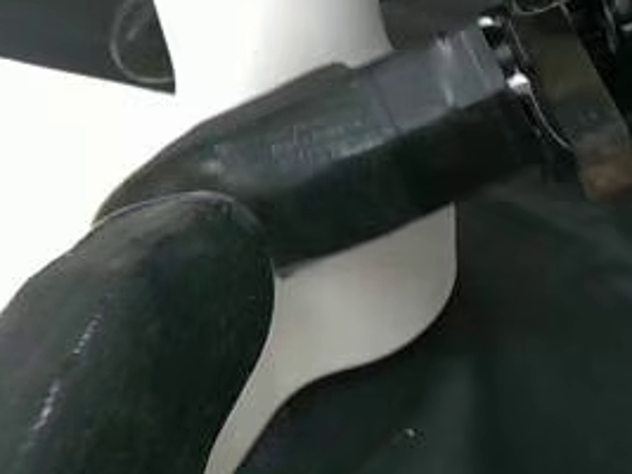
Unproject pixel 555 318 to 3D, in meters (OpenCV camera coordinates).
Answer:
(0.052, 0.018, 0.206)

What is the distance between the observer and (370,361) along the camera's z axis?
18.8 cm

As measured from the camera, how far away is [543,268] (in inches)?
8.49

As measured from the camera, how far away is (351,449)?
197 millimetres

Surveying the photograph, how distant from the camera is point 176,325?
0.08 m

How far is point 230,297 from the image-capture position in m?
0.09

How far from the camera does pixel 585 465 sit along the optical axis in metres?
0.18

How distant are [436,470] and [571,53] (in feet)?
0.31

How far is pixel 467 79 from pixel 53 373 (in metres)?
0.07

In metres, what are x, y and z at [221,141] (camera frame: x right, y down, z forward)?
(-0.012, -0.013, 0.127)

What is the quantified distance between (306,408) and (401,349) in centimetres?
2.3

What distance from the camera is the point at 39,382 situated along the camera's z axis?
68 millimetres

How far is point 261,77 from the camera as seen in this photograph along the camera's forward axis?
13.6 cm

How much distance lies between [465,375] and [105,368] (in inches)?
5.45

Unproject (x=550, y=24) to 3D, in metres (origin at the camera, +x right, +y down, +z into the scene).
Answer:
(0.031, -0.028, 0.124)

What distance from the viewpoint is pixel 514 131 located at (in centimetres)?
12.4

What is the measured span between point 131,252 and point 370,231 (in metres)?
0.05
